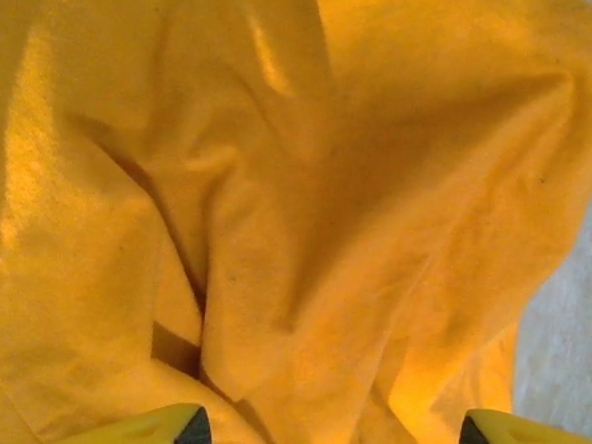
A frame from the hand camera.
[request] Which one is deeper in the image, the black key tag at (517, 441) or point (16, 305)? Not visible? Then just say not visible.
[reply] not visible
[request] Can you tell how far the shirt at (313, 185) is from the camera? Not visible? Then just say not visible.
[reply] 206 mm, roughly.
